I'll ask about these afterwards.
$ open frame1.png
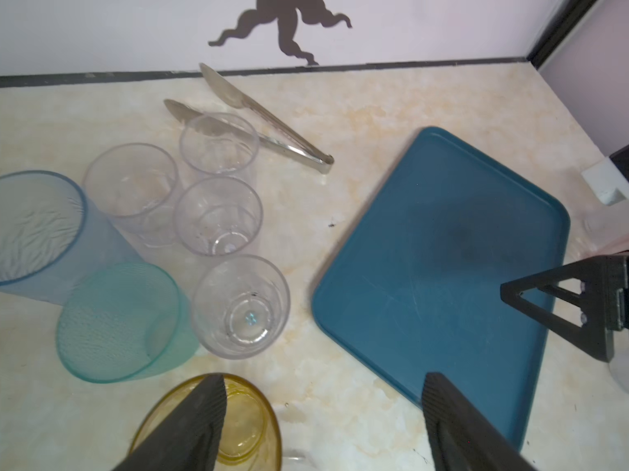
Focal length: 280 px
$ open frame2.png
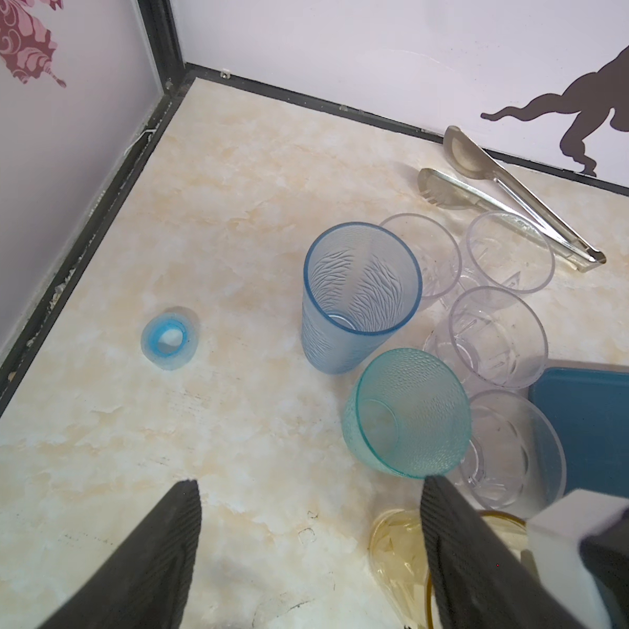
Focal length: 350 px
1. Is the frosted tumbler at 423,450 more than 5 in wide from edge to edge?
no
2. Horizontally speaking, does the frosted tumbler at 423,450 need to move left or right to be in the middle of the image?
left
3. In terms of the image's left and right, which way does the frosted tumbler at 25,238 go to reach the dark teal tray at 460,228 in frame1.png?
right
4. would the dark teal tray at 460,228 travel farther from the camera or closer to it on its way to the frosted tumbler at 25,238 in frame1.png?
closer
